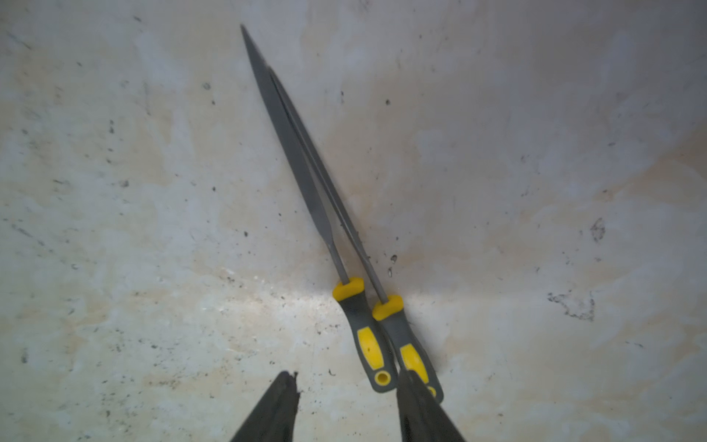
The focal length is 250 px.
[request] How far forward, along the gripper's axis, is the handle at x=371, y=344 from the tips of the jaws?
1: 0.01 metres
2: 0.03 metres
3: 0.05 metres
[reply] 2
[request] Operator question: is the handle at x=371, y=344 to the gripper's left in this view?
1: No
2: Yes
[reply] 1
